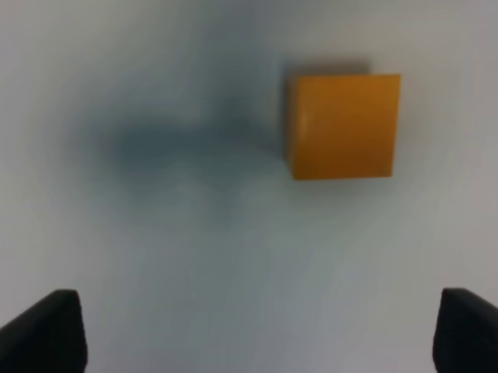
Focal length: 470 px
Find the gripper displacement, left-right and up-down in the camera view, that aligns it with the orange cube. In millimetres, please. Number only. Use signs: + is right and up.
36, 25
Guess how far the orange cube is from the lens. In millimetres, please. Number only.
205
